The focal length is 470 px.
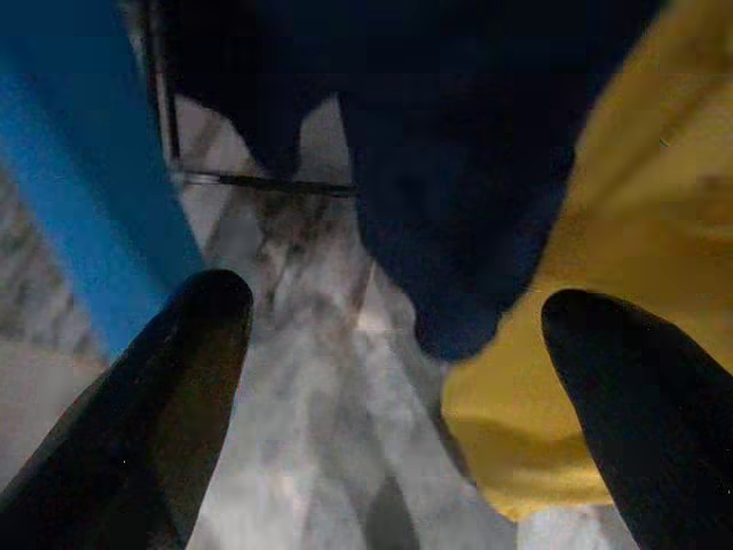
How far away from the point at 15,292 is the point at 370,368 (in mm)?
546

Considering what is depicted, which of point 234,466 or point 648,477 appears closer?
point 648,477

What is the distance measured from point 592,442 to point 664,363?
0.075ft

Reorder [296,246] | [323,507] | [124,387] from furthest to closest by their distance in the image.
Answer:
[296,246], [323,507], [124,387]

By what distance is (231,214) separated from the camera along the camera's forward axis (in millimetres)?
818

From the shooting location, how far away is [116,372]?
0.066 meters

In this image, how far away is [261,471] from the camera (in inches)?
24.43

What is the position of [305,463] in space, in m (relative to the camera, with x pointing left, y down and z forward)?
(0.091, 0.257, 0.634)

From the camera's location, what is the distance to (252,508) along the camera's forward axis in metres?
0.598

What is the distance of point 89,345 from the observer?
679 mm

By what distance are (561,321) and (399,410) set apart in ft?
2.056

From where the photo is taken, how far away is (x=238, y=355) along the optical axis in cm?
9.6

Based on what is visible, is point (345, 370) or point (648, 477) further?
point (345, 370)

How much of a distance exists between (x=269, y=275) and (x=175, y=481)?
718mm

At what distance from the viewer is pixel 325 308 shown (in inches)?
29.69

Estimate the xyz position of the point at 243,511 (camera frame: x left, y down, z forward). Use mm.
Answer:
(164, 303, 595)

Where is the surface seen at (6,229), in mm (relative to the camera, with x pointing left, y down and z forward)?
(588, -72, 748)

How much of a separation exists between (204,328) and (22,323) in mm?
771

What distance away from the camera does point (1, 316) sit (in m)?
0.677

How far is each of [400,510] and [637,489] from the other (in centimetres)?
62.2

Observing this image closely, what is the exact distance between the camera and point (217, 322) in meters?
0.082

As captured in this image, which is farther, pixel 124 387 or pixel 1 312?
pixel 1 312

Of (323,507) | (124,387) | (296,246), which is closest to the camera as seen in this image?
(124,387)
